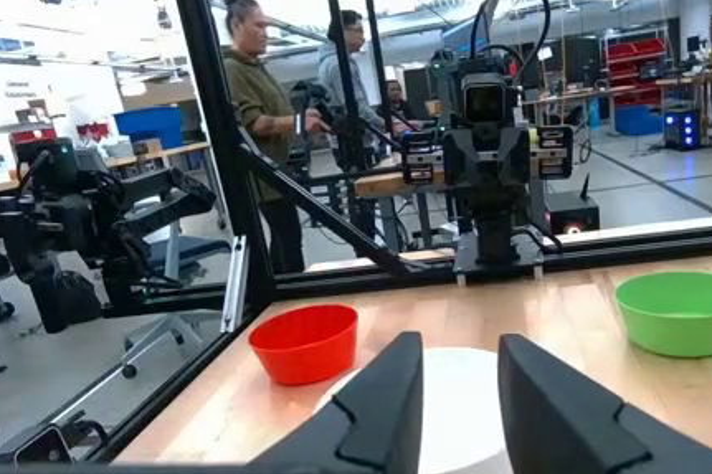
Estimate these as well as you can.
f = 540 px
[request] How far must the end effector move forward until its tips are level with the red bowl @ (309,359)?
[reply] approx. 374 mm
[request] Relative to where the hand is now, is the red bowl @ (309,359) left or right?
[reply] left
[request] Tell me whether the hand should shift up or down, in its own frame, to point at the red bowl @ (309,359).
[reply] down
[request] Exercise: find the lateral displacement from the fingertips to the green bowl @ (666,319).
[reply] 211 mm right
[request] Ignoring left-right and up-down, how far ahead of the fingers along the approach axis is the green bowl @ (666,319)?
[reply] approx. 331 mm
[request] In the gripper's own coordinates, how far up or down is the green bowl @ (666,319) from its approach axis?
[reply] 152 mm down
